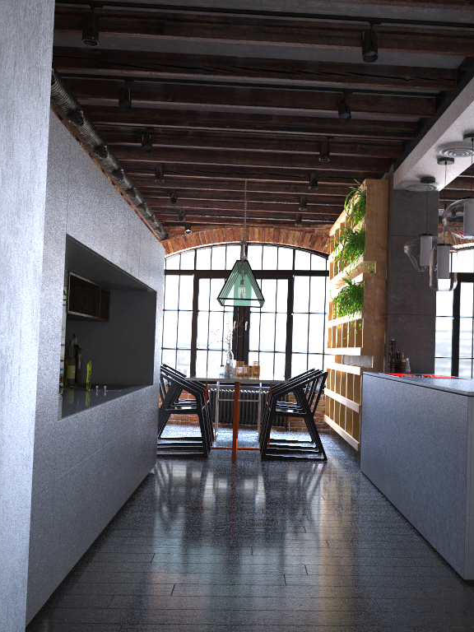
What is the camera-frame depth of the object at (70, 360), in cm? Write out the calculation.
Edge pixels: (72, 339), (69, 387)
Physical span across the line of sight: about 34.7 cm
Apparent span = sqrt((72 - 69)^2 + (387 - 339)^2) = 48 px
Focal length: about 730 px
Distance from the camera = focal length * physical span / apparent span = 730 * 34.7 / 48 = 527.7 cm
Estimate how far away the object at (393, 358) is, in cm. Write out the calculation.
Edge pixels: (393, 339), (392, 373)
Physical span across the line of sight: about 28.4 cm
Apparent span = sqrt((393 - 392)^2 + (373 - 339)^2) = 34 px
Distance from the camera = focal length * physical span / apparent span = 730 * 28.4 / 34 = 609.8 cm
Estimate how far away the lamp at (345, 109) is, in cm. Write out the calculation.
Edge pixels: (342, 92), (347, 122)
Physical span across the line of sight: about 19.9 cm
Apparent span = sqrt((347 - 342)^2 + (122 - 92)^2) = 30 px
Distance from the camera = focal length * physical span / apparent span = 730 * 19.9 / 30 = 484.2 cm
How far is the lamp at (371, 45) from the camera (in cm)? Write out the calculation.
Edge pixels: (370, 22), (370, 63)
Physical span across the line of sight: about 20.8 cm
Apparent span = 63 - 22 = 41 px
Distance from the camera = focal length * physical span / apparent span = 730 * 20.8 / 41 = 370.3 cm
